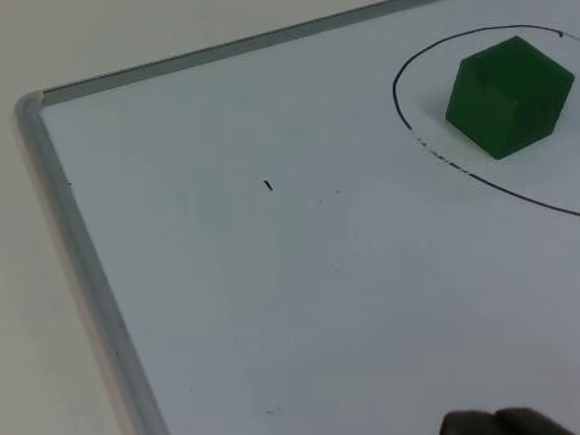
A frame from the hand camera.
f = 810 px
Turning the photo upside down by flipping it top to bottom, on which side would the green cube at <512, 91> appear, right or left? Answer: Right.
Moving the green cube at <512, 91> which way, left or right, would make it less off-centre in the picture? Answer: Left.
